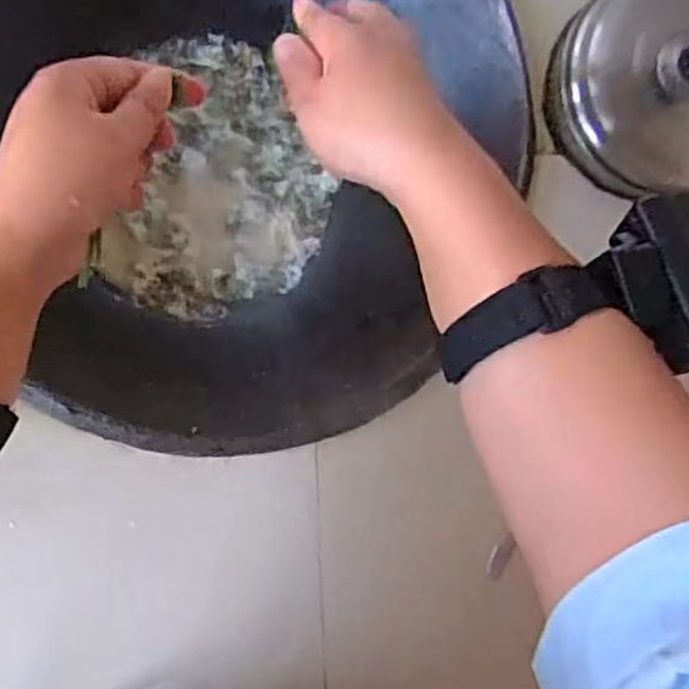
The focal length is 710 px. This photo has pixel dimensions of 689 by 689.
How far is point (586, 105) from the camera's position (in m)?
0.659

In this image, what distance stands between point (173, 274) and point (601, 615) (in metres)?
0.480

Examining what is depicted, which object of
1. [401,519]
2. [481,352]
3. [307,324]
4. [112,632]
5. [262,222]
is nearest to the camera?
[481,352]

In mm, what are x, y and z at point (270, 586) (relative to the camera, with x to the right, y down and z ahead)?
(-57, 189, 530)

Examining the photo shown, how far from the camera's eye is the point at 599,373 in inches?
11.96

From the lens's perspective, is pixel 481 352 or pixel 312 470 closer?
pixel 481 352

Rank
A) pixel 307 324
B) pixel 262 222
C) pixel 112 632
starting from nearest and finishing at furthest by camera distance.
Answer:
pixel 112 632
pixel 307 324
pixel 262 222

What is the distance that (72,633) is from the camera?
1.538ft

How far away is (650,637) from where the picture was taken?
10.15 inches

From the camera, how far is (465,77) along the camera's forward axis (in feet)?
2.229

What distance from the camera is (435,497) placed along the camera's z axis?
20.97 inches

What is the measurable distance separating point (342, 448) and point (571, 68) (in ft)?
1.149

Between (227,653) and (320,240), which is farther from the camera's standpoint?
(320,240)

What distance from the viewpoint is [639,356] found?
0.312 metres

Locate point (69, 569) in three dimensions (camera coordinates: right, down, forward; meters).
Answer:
(-0.202, 0.165, 0.477)

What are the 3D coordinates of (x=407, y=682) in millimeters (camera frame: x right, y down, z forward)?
(48, 255, 516)

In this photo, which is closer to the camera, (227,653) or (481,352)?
(481,352)

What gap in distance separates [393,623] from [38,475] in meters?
0.290

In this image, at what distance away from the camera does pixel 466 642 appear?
20.17 inches

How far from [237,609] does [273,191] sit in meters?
0.384

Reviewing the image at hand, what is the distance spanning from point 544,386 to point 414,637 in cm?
29.7

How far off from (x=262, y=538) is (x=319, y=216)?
0.315 metres

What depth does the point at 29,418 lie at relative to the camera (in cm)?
47.1
